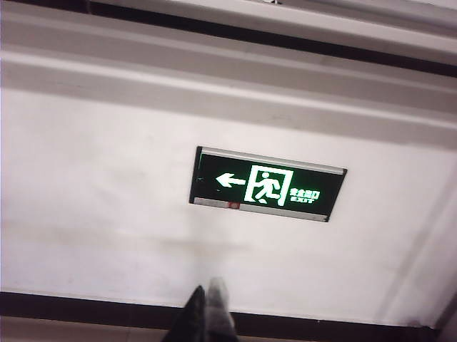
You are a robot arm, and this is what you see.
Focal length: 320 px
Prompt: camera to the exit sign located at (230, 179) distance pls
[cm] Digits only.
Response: 82.6

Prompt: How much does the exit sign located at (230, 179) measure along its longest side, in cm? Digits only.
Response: 37.8

